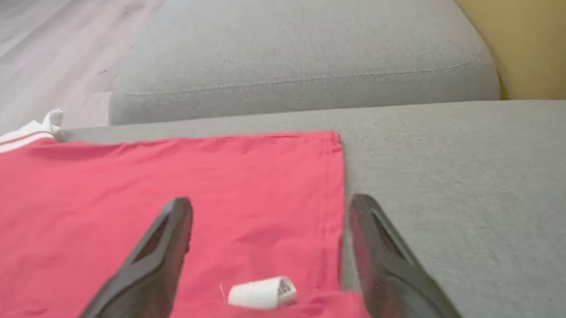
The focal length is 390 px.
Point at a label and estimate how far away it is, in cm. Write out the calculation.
Position in the image: (264, 292)
Opposite edges: (228, 302), (295, 289)
Apparent size = √((295 − 228)² + (302 − 289)²) = 68 px
Physical size ≈ 3.6 cm
Depth = focal length × physical size / apparent size = 390 × 3.6 / 68 = 20.6 cm
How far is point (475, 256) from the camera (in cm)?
23.4
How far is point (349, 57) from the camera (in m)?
0.510
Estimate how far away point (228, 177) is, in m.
0.311
